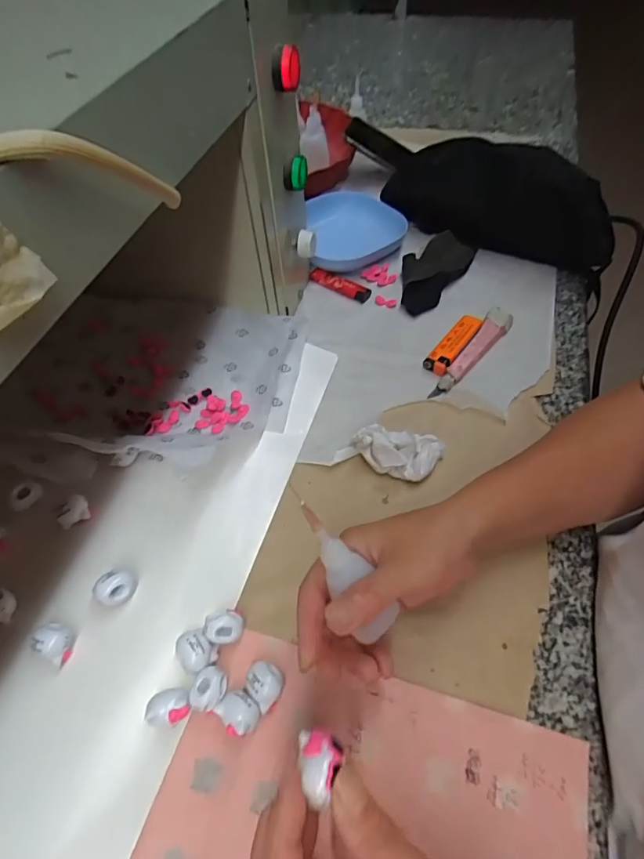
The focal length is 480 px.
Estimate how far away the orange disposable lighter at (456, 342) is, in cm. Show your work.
Opposite edges: (474, 316), (429, 371)
Physical span parallel to the image plane ~ 7.1 cm
Apparent span = sqrt((474 - 429)**2 + (371 - 316)**2) = 71 px
Depth = focal length * physical span / apparent span = 480 * 7.1 / 71 = 48.0 cm
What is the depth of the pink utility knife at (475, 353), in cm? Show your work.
Opposite edges: (500, 309), (435, 398)
Physical span parallel to the image plane ~ 10.8 cm
Apparent span = sqrt((500 - 435)**2 + (398 - 309)**2) = 110 px
Depth = focal length * physical span / apparent span = 480 * 10.8 / 110 = 47.1 cm
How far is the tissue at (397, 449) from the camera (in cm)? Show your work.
Opposite edges: (351, 441), (441, 459)
Physical span parallel to the image plane ~ 7.7 cm
Apparent span = sqrt((441 - 351)**2 + (459 - 441)**2) = 92 px
Depth = focal length * physical span / apparent span = 480 * 7.7 / 92 = 40.2 cm
